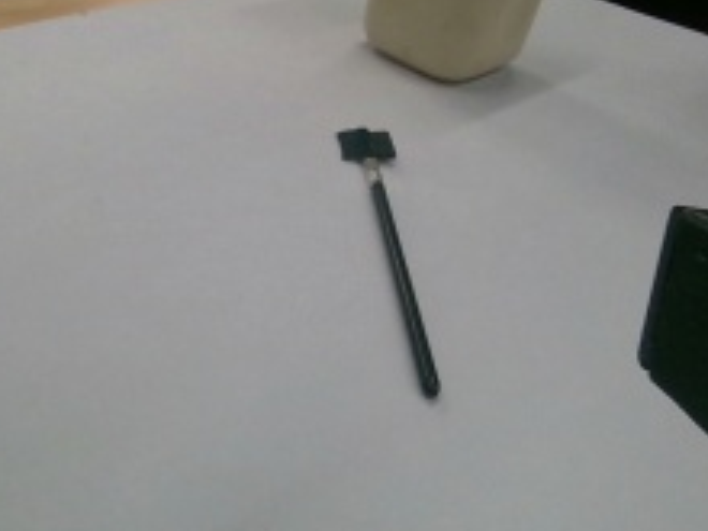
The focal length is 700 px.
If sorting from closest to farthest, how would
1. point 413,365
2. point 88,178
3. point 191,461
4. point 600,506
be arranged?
point 191,461, point 600,506, point 413,365, point 88,178

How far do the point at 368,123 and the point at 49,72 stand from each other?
0.171 metres

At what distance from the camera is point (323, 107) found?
371mm

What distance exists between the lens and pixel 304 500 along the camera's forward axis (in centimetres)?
19.4

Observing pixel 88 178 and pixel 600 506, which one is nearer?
pixel 600 506

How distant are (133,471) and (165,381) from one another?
0.106 ft

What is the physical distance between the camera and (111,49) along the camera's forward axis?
37.8cm

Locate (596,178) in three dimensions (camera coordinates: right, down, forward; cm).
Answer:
(11.7, -4.3, 36.7)

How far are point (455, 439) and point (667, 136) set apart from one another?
27.2 centimetres

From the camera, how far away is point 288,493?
0.195m

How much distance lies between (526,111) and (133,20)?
242mm

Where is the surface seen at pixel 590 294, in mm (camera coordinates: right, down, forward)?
(90, 11, 294)

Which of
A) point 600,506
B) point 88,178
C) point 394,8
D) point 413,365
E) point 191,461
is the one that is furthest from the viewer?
point 394,8

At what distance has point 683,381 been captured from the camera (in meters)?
0.096

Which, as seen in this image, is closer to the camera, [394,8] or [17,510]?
[17,510]

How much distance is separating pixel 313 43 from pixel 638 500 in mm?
312

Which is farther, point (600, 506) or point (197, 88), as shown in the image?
point (197, 88)

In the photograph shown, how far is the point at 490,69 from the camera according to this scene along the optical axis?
43.3 centimetres

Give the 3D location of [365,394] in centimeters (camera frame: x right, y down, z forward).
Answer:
(0.2, 4.0, 22.8)

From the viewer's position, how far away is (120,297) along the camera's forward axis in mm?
234

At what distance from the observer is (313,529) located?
0.189 m

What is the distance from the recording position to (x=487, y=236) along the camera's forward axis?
30.9 centimetres

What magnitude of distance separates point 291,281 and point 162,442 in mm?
84
